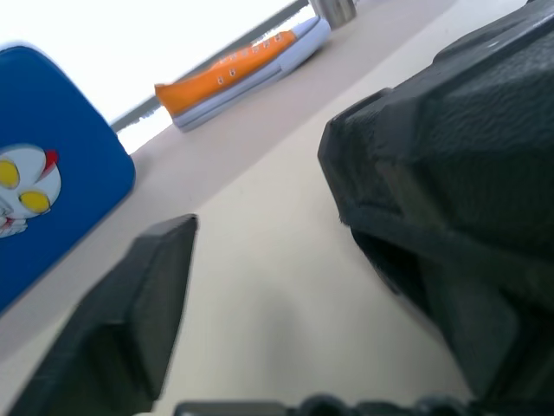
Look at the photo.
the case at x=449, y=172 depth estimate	2.4 in
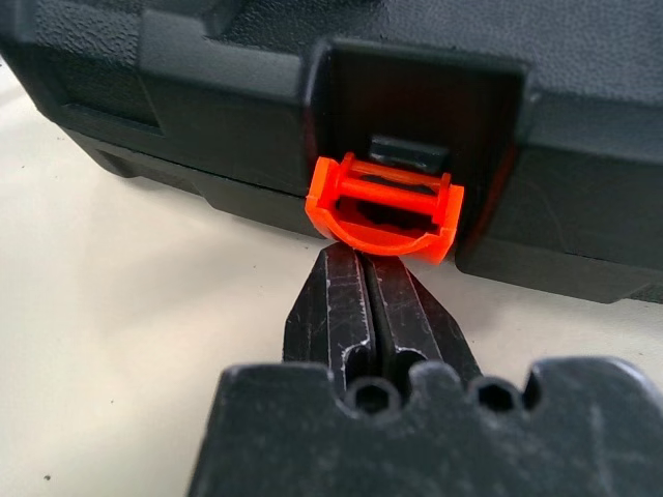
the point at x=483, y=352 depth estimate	3.9 in
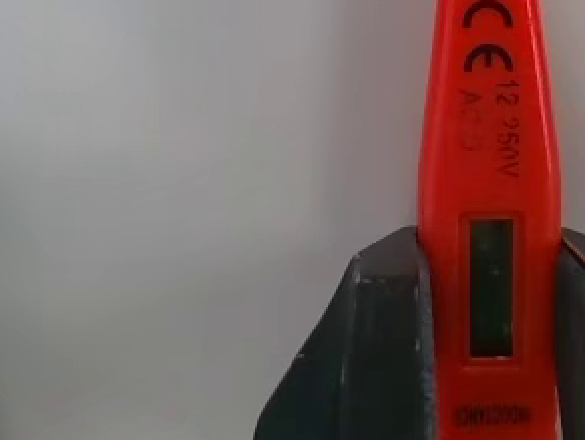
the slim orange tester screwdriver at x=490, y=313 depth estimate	3.4 in
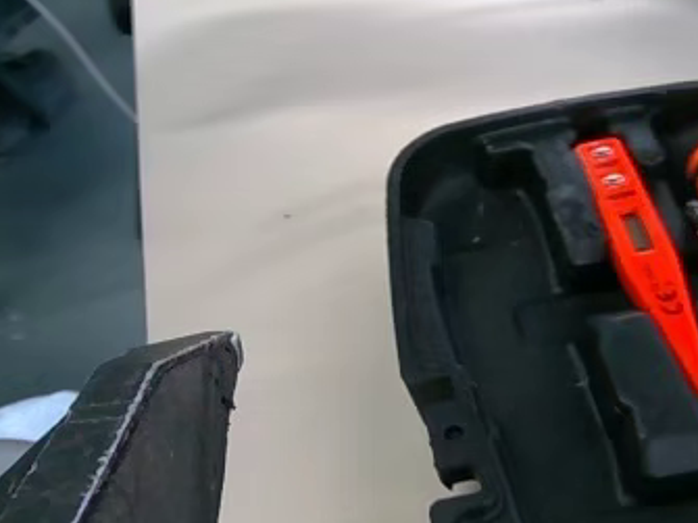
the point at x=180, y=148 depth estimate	13.5 in
